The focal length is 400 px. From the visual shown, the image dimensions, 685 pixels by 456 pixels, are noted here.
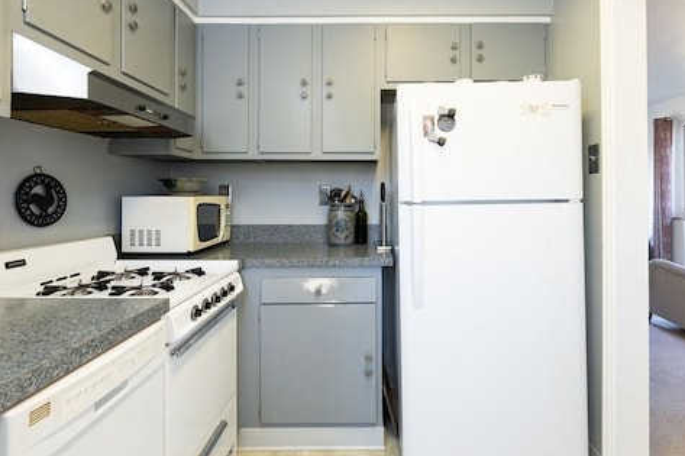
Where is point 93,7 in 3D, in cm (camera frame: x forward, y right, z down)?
(136, -85, -76)

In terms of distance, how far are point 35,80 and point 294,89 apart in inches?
50.6

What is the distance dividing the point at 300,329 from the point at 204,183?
3.41 ft

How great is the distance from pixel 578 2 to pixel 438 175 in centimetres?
112

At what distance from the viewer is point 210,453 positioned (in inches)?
64.9

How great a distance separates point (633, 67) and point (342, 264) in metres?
1.47

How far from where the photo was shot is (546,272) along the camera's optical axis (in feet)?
5.45

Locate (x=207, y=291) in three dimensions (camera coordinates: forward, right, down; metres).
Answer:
(1.56, -0.50, 0.23)

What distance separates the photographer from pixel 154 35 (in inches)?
69.8

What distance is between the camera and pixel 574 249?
165 cm

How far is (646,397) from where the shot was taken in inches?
64.7

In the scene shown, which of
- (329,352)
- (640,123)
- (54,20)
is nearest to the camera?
(54,20)

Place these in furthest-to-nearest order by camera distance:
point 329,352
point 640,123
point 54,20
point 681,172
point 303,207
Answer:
point 681,172 > point 303,207 > point 329,352 > point 640,123 > point 54,20

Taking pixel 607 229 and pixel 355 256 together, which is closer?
pixel 607 229

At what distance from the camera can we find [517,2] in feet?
6.89

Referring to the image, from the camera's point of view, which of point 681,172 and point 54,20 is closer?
point 54,20

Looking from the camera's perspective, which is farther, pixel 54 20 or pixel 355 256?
pixel 355 256

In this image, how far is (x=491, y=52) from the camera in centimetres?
215

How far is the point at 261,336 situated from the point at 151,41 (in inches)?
56.2

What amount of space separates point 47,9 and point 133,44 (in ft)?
1.54

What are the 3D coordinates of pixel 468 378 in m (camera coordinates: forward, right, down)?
(1.71, 0.53, 0.62)

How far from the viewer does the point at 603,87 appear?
1.58 m

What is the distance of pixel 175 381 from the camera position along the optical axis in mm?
1356
